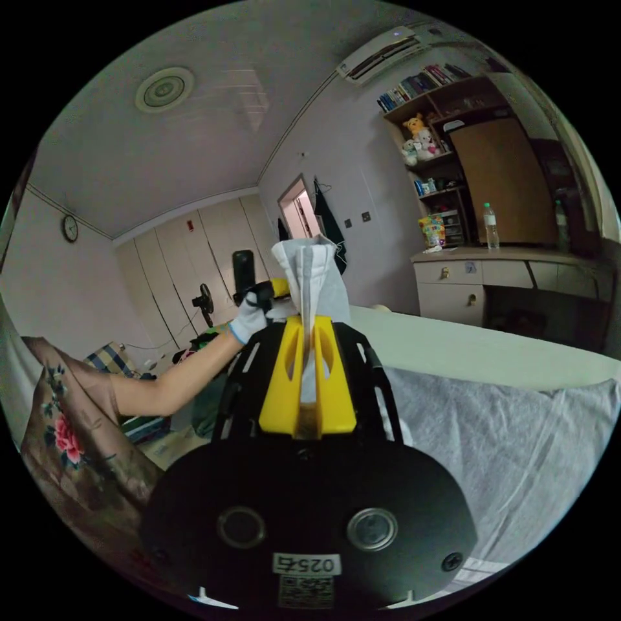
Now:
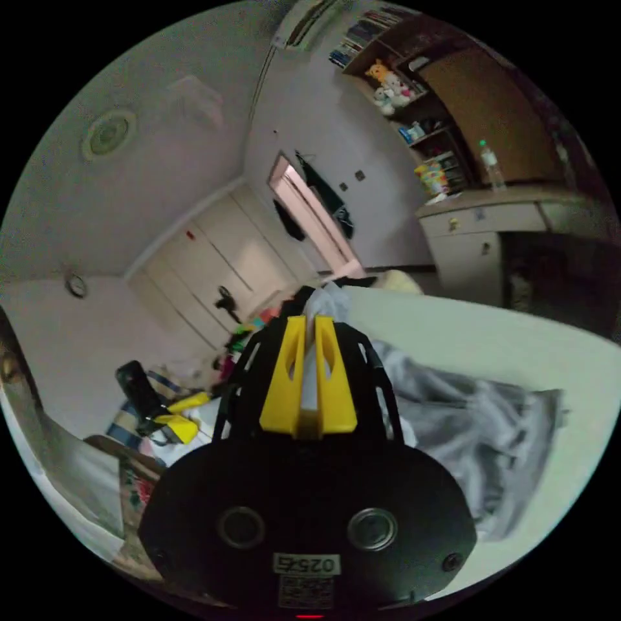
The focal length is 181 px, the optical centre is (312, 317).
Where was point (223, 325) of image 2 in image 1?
[192, 324]
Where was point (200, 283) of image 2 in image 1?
[183, 276]
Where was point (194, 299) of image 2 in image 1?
[172, 290]
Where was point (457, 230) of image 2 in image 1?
[446, 279]
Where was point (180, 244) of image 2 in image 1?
[178, 230]
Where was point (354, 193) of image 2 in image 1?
[356, 232]
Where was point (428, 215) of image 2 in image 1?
[422, 261]
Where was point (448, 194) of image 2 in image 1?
[444, 247]
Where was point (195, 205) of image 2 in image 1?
[205, 199]
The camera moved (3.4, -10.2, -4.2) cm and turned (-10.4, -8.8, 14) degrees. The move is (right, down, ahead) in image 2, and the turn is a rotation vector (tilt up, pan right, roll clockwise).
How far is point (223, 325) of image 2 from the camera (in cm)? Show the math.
Match in image 1: (192, 324)
Lens distortion: too large to triangulate
Estimated depth ≈ 334.8 cm
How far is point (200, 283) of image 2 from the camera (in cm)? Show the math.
Match in image 1: (183, 276)
Lens distortion: too large to triangulate
Estimated depth ≈ 305.5 cm
